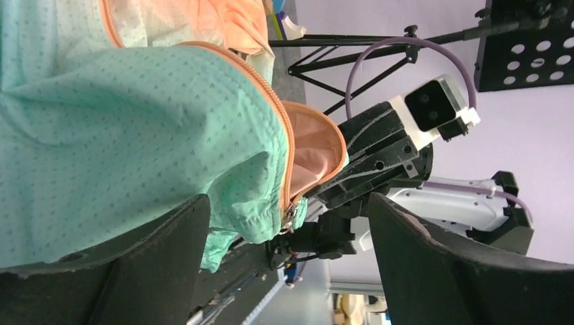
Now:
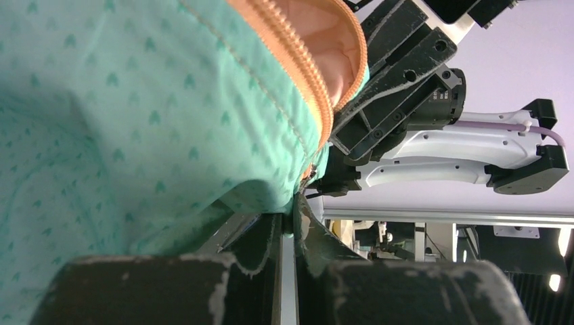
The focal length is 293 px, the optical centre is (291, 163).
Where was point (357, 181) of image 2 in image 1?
[352, 243]
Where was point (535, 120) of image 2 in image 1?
[500, 187]
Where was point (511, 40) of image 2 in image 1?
[492, 122]
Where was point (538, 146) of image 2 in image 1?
[504, 208]
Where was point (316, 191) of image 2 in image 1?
[314, 253]
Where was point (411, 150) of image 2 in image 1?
hidden
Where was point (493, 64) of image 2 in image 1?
[479, 142]
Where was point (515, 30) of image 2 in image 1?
[493, 114]
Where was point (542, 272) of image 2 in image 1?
out of view
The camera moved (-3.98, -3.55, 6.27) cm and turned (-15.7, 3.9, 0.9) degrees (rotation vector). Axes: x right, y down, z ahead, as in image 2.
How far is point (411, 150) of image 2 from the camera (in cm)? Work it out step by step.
Same point in image 1: hidden, so can't triangulate
Estimated depth ≈ 36.3 cm
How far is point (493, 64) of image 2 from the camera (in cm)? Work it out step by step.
Same point in image 1: (479, 142)
Lens distortion: small
With the camera's turn undone = (479, 142) rotated by (15.7, -3.9, -0.9) degrees = (461, 57)
Disparity in x = 461 - 493 = -32 px
Pixels from centre = 461 - 291 = 170 px
Depth = (focal length × move right - pixels from centre × move ahead) / disparity = (293 × (-3.98) - 170 × 6.27) / (-32) = (-1166.14 - 1065.9) / (-32) = -2232.04 / (-32) = 69.8 cm
